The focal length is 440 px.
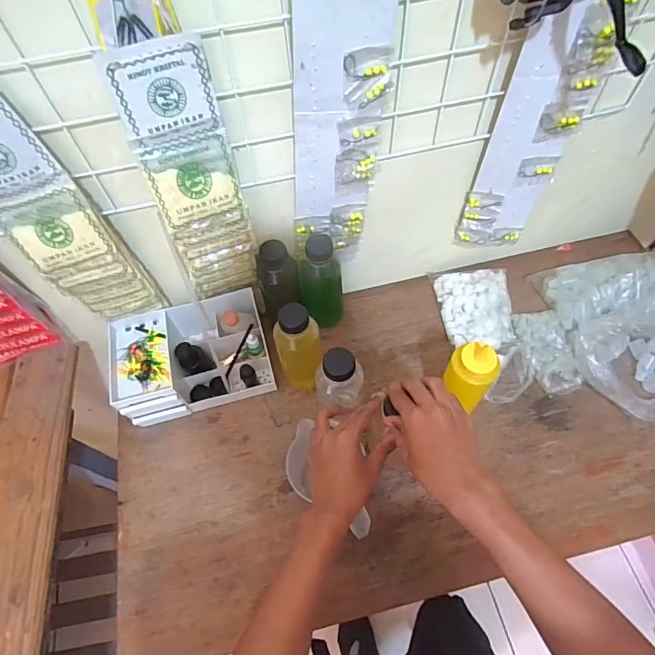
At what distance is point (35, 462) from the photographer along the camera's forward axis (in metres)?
0.583

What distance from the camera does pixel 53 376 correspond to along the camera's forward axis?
63.9 centimetres

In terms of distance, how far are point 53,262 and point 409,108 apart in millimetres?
446

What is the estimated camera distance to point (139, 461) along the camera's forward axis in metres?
0.662

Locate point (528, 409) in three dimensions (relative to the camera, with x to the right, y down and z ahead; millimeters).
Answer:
(315, 129, 678)

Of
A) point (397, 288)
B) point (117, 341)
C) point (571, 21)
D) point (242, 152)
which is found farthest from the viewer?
point (397, 288)

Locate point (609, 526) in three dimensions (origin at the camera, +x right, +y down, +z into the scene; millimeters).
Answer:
(390, 275, 595)

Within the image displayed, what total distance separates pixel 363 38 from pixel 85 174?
1.049ft

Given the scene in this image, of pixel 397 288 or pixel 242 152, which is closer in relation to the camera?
pixel 242 152

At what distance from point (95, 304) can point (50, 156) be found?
0.221 m

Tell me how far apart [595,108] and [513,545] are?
55.0cm

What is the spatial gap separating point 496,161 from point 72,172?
516 millimetres

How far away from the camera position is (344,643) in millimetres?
1110

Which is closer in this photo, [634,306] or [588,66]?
[588,66]

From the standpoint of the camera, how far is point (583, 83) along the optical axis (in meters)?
0.487

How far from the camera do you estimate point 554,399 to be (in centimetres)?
68.0

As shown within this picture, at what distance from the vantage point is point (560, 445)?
0.648m

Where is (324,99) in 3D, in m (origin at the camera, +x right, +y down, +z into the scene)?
(-0.003, -0.235, 0.457)

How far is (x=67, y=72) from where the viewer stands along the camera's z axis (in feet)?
1.298

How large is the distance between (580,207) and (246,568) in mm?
771

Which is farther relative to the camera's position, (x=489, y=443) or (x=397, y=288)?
(x=397, y=288)

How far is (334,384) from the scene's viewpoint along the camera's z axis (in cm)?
55.8

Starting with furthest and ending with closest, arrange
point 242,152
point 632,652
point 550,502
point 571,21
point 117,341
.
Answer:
point 117,341 > point 550,502 > point 242,152 > point 571,21 > point 632,652
